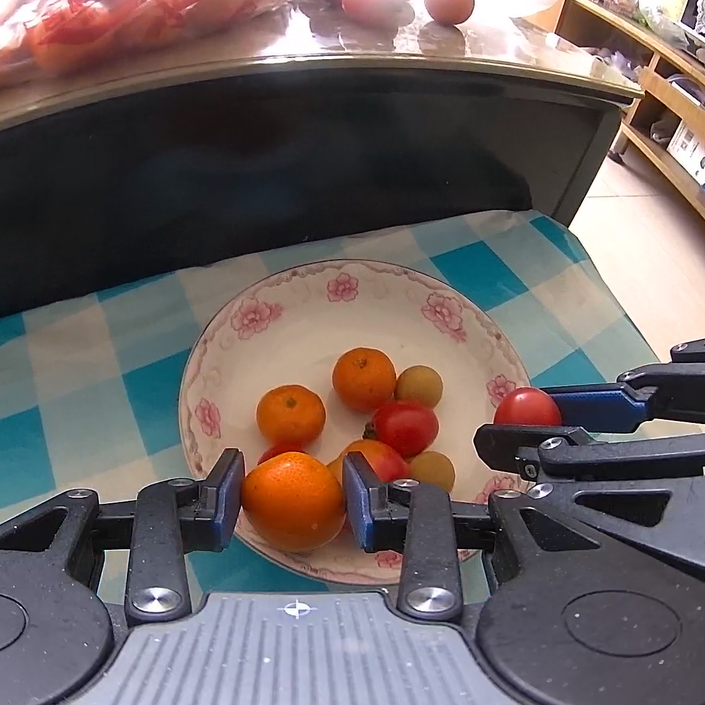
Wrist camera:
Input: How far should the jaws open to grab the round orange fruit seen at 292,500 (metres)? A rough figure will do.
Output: 0.03 metres
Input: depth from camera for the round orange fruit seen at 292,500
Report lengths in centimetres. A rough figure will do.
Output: 13 centimetres
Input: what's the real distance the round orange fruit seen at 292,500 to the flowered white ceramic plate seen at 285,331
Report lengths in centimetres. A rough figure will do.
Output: 15 centimetres
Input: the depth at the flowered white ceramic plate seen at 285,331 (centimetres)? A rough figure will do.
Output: 27 centimetres
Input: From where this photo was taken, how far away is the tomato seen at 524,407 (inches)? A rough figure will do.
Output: 6 inches
